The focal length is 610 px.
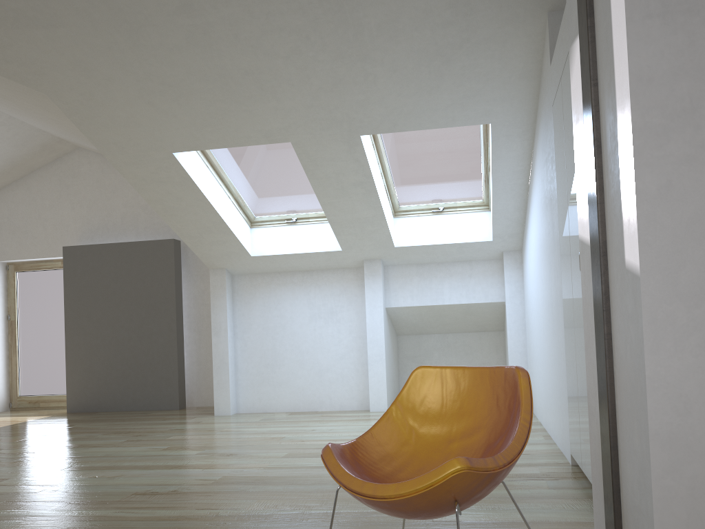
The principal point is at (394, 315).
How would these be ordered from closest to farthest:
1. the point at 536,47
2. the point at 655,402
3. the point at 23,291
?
the point at 655,402, the point at 536,47, the point at 23,291

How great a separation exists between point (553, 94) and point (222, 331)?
480 centimetres

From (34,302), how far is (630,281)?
372 inches

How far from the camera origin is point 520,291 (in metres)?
6.67

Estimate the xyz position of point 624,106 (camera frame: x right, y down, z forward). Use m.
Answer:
(0.52, -0.47, 1.39)

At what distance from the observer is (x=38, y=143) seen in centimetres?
813

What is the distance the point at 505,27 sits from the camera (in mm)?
3975

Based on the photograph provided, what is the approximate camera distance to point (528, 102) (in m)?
4.61

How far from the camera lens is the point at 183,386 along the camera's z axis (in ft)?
26.6

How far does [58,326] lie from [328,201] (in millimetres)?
5303

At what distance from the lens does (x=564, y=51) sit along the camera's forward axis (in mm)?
3223

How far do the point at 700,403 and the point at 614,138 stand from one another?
662 mm

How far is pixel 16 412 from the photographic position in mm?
8573

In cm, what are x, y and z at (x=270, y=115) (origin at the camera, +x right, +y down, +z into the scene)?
(-97, -156, 477)

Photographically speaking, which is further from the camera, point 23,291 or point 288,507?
point 23,291

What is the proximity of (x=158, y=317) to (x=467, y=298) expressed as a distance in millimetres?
4101

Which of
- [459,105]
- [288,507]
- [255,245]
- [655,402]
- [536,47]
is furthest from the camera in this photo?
[255,245]

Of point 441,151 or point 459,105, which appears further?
point 441,151

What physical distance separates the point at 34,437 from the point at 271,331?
2.63 m

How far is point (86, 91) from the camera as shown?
4.56 metres

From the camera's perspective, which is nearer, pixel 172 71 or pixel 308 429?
pixel 172 71

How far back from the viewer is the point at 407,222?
21.8 feet

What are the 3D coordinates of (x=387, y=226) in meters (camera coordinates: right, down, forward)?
(-0.07, -0.91, 6.27)
